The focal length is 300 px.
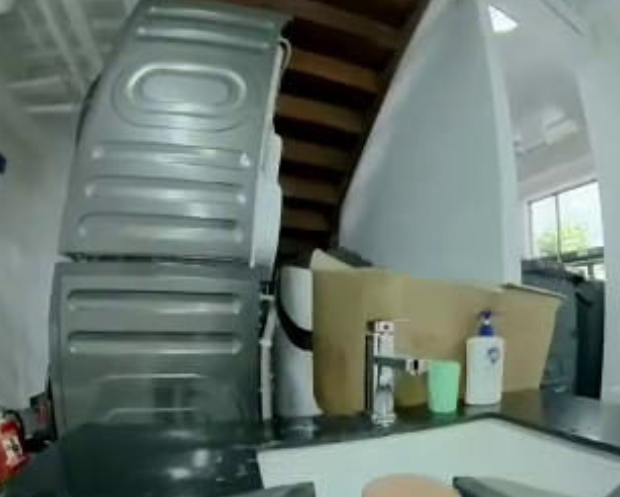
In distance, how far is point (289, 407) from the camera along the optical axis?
4.109 ft

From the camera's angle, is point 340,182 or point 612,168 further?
point 340,182

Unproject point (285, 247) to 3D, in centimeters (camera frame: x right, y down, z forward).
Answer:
(-19.2, -1.0, 250.2)

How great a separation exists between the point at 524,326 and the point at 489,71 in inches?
44.28

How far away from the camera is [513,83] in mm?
2255

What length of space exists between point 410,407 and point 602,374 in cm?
141.4

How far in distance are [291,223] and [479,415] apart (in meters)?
2.019

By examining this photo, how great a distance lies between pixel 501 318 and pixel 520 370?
166mm

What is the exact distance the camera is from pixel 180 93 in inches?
32.16

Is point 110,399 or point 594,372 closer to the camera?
point 110,399

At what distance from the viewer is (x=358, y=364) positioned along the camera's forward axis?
619 mm

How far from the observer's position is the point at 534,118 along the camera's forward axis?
8.466ft

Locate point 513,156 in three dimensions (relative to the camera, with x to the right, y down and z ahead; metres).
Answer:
(0.771, -0.410, 1.063)

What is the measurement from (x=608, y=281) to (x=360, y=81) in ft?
5.827

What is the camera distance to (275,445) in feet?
1.206

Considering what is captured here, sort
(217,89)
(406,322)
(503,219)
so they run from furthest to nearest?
(503,219) > (217,89) > (406,322)

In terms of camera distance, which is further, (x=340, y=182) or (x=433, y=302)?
(x=340, y=182)

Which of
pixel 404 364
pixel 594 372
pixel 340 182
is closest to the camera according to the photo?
pixel 404 364

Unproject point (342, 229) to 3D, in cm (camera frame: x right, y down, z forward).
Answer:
(27.0, -16.8, 265.5)

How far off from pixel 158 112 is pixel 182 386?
26.81 inches

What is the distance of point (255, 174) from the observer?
0.830 metres

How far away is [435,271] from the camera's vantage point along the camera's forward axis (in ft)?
4.338

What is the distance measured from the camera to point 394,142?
1906 mm
